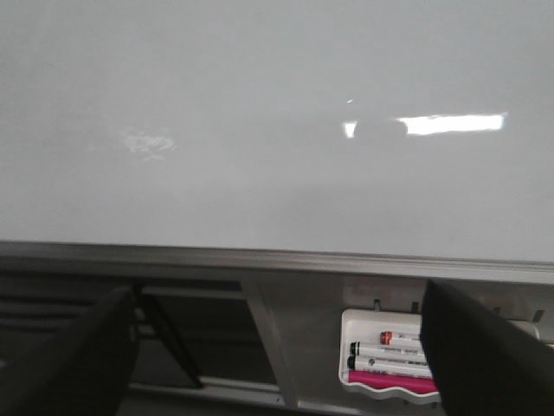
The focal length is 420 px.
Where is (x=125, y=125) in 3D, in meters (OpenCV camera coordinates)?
(-0.143, -0.068, 0.393)

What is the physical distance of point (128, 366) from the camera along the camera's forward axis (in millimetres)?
106

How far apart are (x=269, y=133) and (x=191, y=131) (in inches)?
2.83

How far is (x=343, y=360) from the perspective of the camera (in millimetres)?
452

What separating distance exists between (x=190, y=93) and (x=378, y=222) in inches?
7.75

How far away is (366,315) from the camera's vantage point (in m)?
0.480

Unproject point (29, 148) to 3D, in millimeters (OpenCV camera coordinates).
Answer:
(-247, -50, 422)

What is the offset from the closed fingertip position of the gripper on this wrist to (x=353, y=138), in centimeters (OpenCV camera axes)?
(5.9, -8.1, 23.0)

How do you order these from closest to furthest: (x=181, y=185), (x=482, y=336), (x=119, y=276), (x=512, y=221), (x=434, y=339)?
(x=482, y=336)
(x=434, y=339)
(x=512, y=221)
(x=181, y=185)
(x=119, y=276)

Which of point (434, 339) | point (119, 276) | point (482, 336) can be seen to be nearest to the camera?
point (482, 336)

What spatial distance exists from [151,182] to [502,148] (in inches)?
11.76

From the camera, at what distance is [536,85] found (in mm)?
309

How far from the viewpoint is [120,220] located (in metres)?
0.413

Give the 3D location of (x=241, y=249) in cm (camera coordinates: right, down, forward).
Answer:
(-3.6, 4.6, 39.1)

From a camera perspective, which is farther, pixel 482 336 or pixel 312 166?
pixel 312 166

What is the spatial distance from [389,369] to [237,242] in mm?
212

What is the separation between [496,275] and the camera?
0.341 meters

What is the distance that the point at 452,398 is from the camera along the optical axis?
0.100m

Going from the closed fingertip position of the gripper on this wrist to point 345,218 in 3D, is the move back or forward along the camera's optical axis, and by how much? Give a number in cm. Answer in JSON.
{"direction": "forward", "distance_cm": 24.4}

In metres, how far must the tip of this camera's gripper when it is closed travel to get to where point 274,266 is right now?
0.264

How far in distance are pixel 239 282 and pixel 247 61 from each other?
241 mm

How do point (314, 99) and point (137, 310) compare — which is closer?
point (314, 99)

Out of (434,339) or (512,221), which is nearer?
(434,339)

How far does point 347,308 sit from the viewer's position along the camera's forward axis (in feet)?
1.587

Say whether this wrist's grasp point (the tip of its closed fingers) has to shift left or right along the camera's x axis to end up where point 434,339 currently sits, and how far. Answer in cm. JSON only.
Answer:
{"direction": "right", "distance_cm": 3.8}

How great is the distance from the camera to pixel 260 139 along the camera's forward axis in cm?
36.5

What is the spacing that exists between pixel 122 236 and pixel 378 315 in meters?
0.289
